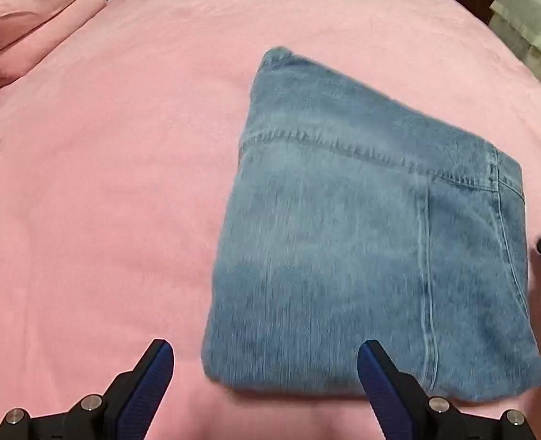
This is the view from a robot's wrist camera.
Question: the depth at the pink bedspread @ [98, 184]?
(A) 19.2 centimetres (B) 58.3 centimetres (C) 33.4 centimetres
Answer: (C)

Question: Tell me how far it is between the surface at [327, 137] and the pink bedspread @ [98, 184].
(A) 28.1 centimetres (B) 13.2 centimetres
Answer: (A)

Question: Measure the surface at [427, 215] to the surface at [336, 66], straight line.
(A) 46.7 centimetres (B) 31.4 centimetres (C) 69.3 centimetres
Answer: (B)

Question: Camera-wise, the surface at [285, 331] or the surface at [427, 215], which is closer?
(A) the surface at [285, 331] (B) the surface at [427, 215]
Answer: (A)

